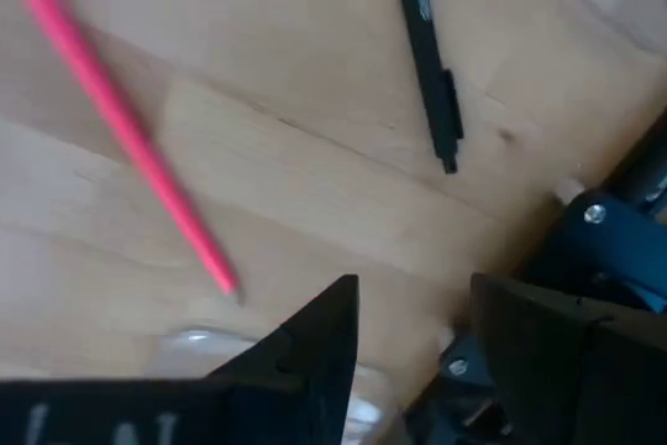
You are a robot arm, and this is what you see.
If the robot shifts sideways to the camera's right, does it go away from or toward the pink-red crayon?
away from
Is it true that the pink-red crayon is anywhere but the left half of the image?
no
